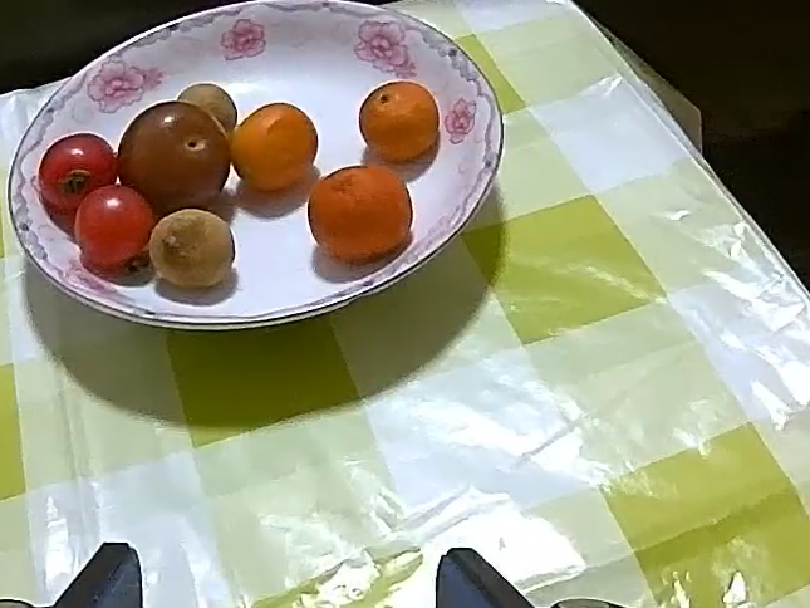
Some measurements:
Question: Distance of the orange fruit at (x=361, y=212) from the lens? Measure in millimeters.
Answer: 309

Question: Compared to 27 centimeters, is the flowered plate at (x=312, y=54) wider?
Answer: nope

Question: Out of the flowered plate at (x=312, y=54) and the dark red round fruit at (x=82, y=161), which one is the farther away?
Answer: flowered plate

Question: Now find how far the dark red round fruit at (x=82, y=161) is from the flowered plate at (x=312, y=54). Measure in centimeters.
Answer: 11.9

